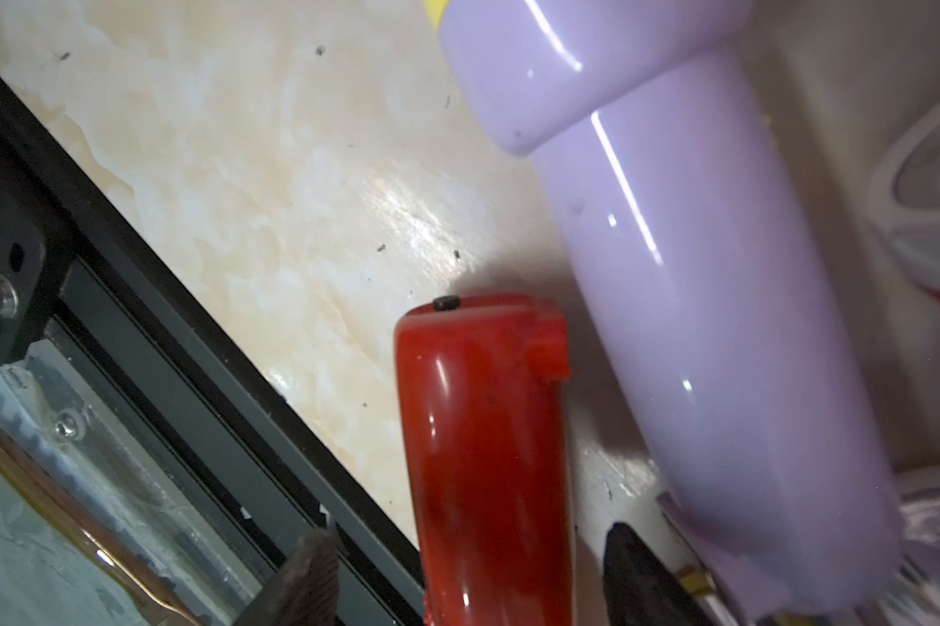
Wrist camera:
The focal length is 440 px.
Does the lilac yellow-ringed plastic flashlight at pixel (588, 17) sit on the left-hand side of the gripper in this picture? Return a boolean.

false

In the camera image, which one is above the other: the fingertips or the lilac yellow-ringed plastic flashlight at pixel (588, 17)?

the lilac yellow-ringed plastic flashlight at pixel (588, 17)

